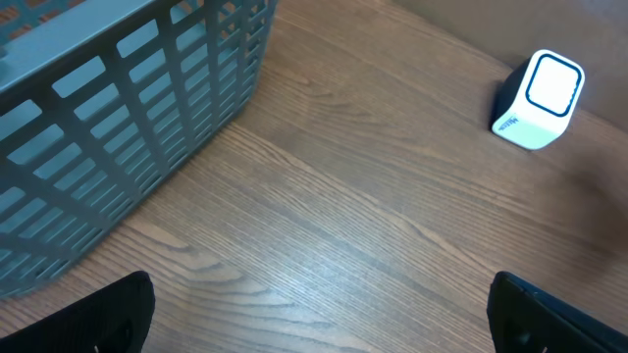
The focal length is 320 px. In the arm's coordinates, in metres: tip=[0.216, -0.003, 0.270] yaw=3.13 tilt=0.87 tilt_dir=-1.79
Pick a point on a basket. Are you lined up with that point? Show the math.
Basket: pixel (130, 76)
Spot straight below the gripper: (253, 302)
Offset right in the image ~ -0.093 m
Offset up in the image ~ 0.119 m
Image right, in the arm's axes = (cos(yaw), sin(yaw)) = (cos(3.13), sin(3.13)) = (-1.000, 0.012)
Image up, in the arm's axes = (-sin(yaw), cos(yaw)) = (-0.012, -1.000)
Move = offset right * image right + offset up * image up = -0.093 * (-1.000, 0.012) + 0.119 * (-0.012, -1.000) = (0.092, -0.120) m
Target = tip + move = (0.216, -0.003) + (0.092, -0.120) = (0.308, -0.123) m
Distance to move = sqrt(0.092**2 + (-0.120)**2) = 0.151 m
Lined up (within 0.02 m)? 0.151 >= 0.02, so no
